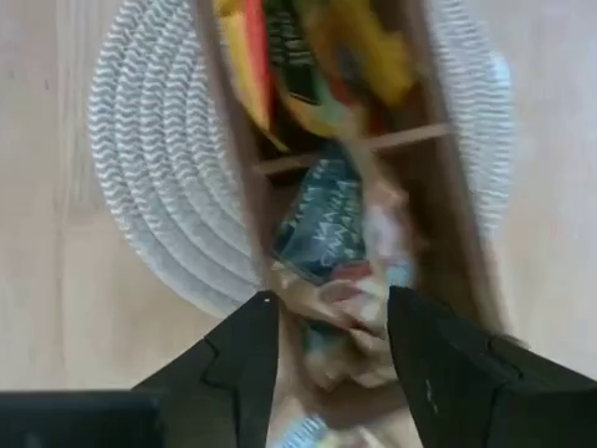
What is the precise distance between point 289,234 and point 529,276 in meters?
0.15

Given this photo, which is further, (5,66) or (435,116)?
(5,66)

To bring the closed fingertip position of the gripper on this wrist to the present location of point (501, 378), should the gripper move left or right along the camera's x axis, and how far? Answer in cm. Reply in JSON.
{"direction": "right", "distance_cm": 2.1}

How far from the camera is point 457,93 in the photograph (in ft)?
0.66

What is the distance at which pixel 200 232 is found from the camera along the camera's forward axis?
178mm

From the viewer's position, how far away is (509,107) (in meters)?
0.21

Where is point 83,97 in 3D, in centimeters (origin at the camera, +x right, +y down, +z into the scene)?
(-9.2, -5.4, 17.1)

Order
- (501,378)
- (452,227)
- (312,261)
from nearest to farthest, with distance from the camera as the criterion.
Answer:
(501,378) < (312,261) < (452,227)

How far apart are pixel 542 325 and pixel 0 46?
0.937 ft

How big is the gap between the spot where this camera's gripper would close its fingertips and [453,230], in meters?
0.06

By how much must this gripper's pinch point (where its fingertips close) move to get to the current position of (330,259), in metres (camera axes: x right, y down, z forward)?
(0.001, -0.009, 0.016)

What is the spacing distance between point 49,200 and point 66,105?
4.1 cm

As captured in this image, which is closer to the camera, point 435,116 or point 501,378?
point 501,378

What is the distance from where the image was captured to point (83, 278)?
16.9 cm

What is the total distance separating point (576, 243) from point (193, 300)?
0.655 feet

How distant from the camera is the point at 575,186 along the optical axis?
8.50 inches

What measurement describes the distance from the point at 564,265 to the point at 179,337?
0.20 metres

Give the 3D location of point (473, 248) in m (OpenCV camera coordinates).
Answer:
(0.062, 0.009, 0.143)

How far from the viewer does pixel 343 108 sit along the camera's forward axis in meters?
0.13

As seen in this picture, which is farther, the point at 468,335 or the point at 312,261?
the point at 312,261

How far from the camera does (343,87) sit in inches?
5.26

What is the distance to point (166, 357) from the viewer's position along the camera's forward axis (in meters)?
0.17

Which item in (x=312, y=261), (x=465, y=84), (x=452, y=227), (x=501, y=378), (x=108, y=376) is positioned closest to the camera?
(x=501, y=378)

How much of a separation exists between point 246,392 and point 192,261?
0.383 feet

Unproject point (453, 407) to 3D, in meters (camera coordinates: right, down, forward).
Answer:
(0.027, 0.032, 0.071)

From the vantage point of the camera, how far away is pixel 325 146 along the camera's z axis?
0.424ft

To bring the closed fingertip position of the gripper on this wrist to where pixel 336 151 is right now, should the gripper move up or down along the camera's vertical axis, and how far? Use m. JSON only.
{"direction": "up", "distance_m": 0.043}
